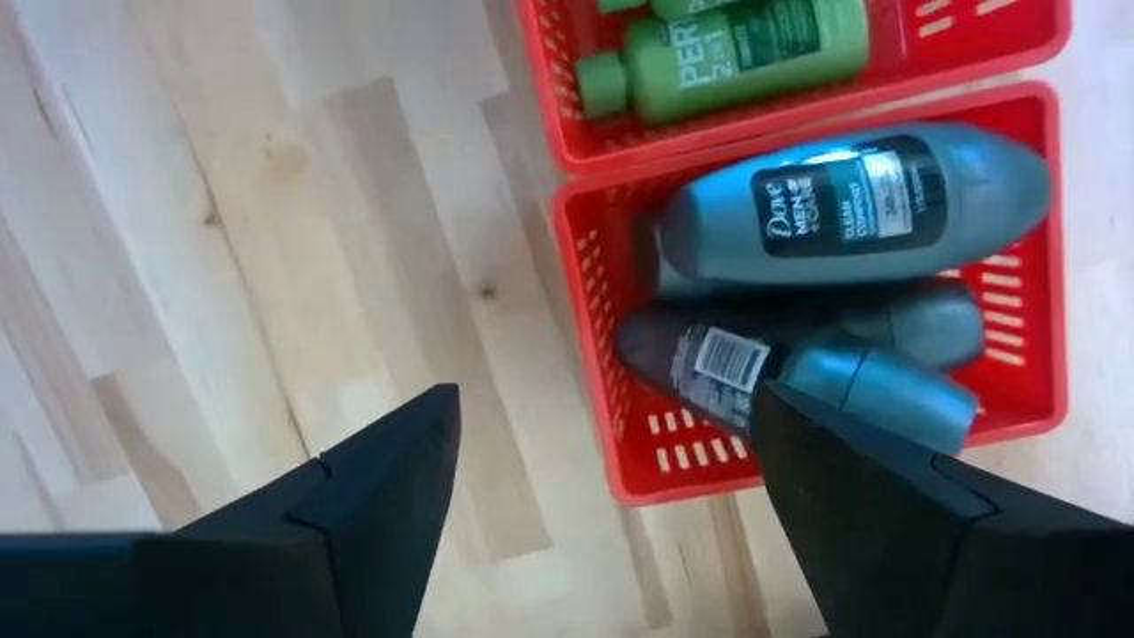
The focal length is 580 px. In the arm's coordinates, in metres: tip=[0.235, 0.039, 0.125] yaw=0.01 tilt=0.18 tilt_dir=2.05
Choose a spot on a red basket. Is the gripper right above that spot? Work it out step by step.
Red basket: pixel (610, 399)
Spot straight below the gripper: (616, 302)
Gap right in the picture ≈ -0.001 m
Gap up in the picture ≈ -0.028 m
Picture right, in the arm's axes = (cos(yaw), sin(yaw)) = (cos(0.01), sin(0.01)) = (1.000, 0.010)
Picture up, in the arm's axes = (-sin(yaw), cos(yaw)) = (-0.010, 1.000)
Move = gap right * picture right + gap up * picture up = -0.001 * (1.000, 0.010) + (-0.028) * (-0.010, 1.000) = (-0.001, -0.028) m
New position = tip + move = (0.235, 0.039) + (-0.001, -0.028) = (0.234, 0.011) m
Distance to move = sqrt((-0.001)^2 + (-0.028)^2) = 0.028 m
Lined up (within 0.02 m)? 0.028 >= 0.02, so no
